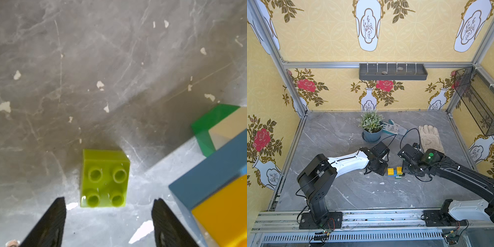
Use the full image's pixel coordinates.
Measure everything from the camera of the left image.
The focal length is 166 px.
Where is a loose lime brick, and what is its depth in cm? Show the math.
Location: (105, 178)
Opposite edges: (81, 178), (128, 179)
Size in the image = sqrt((128 - 81)^2 + (179 - 178)^2) = 47 px
Actual size: about 3.1 cm
Distance from the camera = focal length * actual size / size in the image = 166 * 3.1 / 47 = 10.9 cm
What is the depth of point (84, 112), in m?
0.120
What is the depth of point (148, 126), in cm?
13.1
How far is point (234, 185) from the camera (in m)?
0.075
